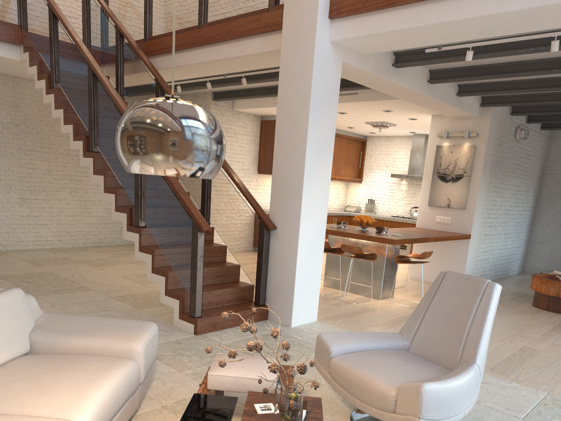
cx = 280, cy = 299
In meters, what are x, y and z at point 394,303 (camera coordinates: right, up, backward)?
(1.57, -0.06, -6.61)

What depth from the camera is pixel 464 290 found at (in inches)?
125

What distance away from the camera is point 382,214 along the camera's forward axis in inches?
472

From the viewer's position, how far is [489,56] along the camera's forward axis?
4813mm

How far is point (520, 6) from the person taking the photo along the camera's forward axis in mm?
3496

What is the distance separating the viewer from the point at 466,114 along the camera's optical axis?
7.34 meters

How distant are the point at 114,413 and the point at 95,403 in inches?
10.4

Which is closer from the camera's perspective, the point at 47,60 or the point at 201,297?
the point at 201,297

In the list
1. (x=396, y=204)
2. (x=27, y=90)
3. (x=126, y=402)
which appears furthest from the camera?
(x=396, y=204)

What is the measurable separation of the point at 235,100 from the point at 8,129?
13.1ft

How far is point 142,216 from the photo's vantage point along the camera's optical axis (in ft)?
16.7

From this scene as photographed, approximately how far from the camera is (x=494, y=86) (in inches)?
255

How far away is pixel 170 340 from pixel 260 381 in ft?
8.60

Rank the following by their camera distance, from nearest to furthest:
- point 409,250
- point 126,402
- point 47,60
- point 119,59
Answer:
point 126,402, point 47,60, point 119,59, point 409,250

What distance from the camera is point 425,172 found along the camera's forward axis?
27.1ft

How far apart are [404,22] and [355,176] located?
8106 millimetres

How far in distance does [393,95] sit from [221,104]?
3.92 metres

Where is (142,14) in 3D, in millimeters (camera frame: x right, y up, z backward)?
(-1916, 3963, -6643)

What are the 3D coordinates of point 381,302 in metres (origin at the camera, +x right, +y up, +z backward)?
(1.41, -0.04, -6.65)

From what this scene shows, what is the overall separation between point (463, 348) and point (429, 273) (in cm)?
564

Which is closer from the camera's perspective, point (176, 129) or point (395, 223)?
point (176, 129)

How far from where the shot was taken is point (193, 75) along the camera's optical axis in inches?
262

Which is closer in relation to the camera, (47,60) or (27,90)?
(47,60)
